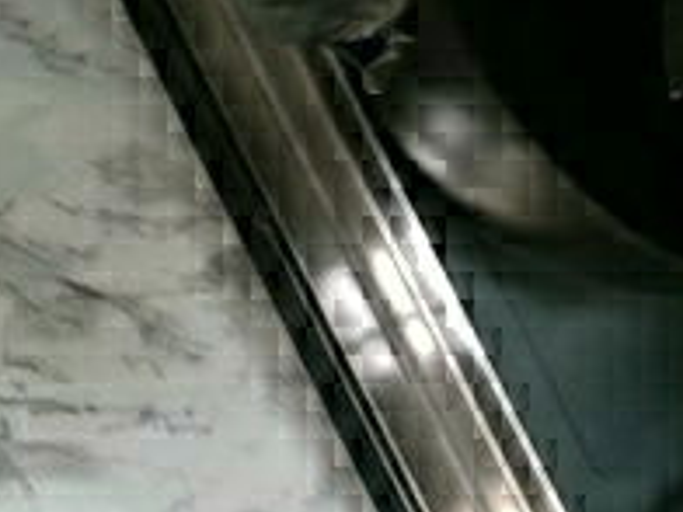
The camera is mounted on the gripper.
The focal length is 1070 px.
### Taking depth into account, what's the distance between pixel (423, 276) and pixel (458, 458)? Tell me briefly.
About 4.3 cm apart.

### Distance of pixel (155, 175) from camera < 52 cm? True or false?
true

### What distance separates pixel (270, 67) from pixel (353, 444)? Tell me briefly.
I get 8.9 cm.

